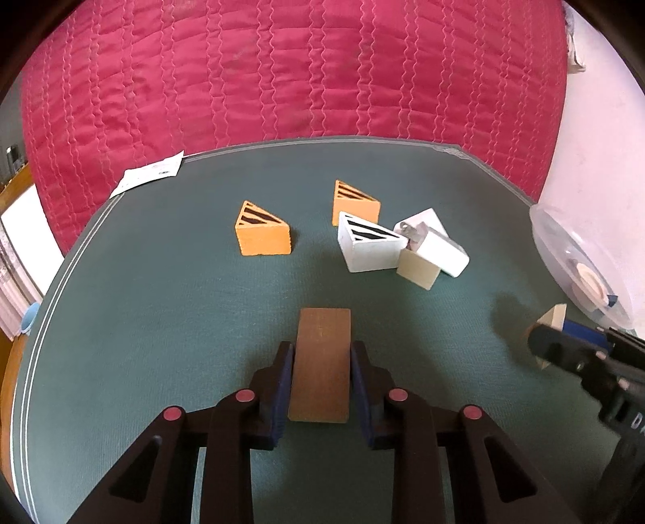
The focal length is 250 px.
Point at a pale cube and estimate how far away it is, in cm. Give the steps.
Pixel: (417, 268)
Edges: (398, 258), (435, 280)
Size in pixels = sqrt((435 - 398)**2 + (280 - 258)**2) = 43 px
Actual size ~ 3.2 cm
Distance from the camera = focal length * actual size / size in pixels = 250 * 3.2 / 43 = 18.6 cm
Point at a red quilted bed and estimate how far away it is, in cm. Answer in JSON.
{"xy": [282, 73], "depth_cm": 35.0}
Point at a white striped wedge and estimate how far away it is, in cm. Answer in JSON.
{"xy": [369, 246], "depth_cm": 17.0}
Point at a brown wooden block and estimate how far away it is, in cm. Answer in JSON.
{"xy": [323, 363], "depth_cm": 11.4}
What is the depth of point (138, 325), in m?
0.15
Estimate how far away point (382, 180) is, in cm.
30.6
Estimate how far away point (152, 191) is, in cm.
30.1
